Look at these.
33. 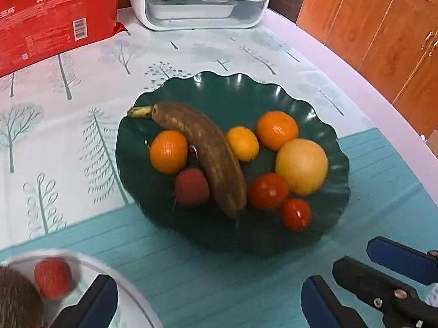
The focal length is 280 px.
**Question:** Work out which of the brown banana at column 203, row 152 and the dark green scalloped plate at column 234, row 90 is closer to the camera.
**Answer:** brown banana

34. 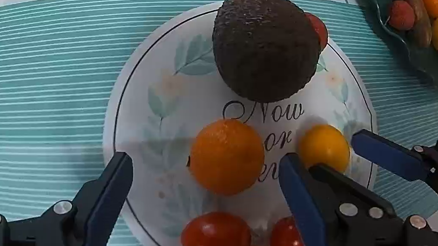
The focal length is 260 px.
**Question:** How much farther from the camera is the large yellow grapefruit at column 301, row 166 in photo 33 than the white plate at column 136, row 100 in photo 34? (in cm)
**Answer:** 8.4

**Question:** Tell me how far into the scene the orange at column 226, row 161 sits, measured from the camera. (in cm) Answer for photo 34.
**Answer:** 11.9

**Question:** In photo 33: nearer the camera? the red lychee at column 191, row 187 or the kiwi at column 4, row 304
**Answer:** kiwi

